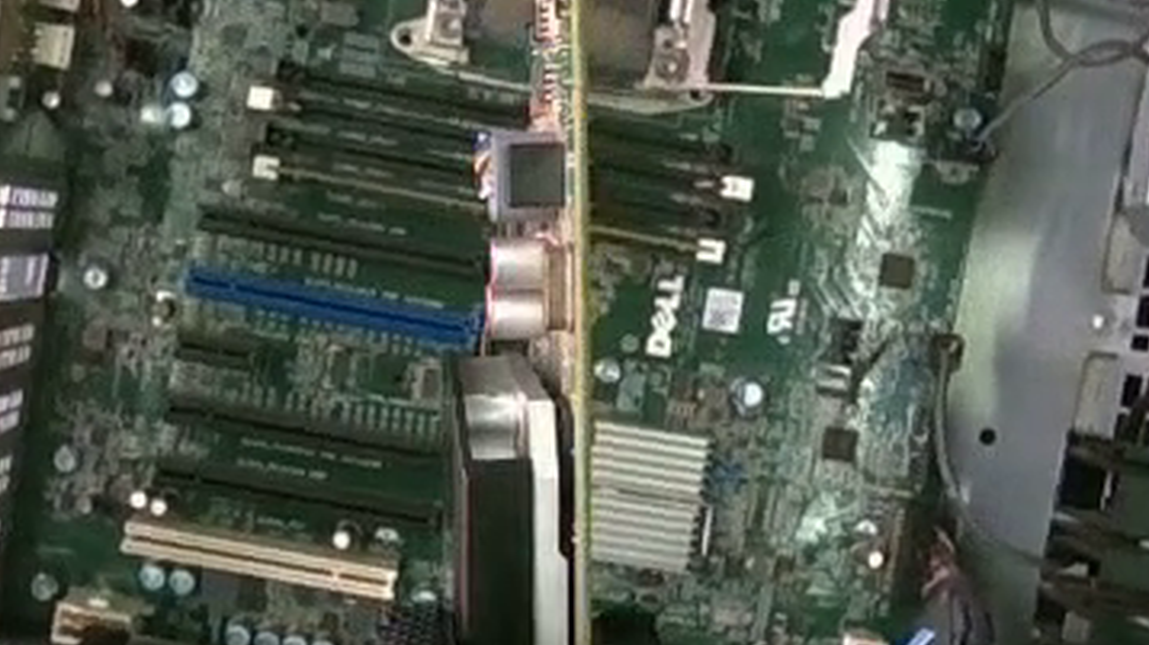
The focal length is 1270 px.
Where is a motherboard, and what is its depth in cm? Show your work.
Pixel: (300, 139)
Opposite edges: (45, 121), (962, 258)
Size in pixels = sqrt((962 - 45)^2 + (258 - 121)^2) = 927 px
Physical size ≈ 29.7 cm
Depth = focal length * physical size / size in pixels = 1270 * 29.7 / 927 = 40.7 cm
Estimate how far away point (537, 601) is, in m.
0.137
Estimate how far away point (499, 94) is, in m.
0.401
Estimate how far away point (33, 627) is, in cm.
40.3
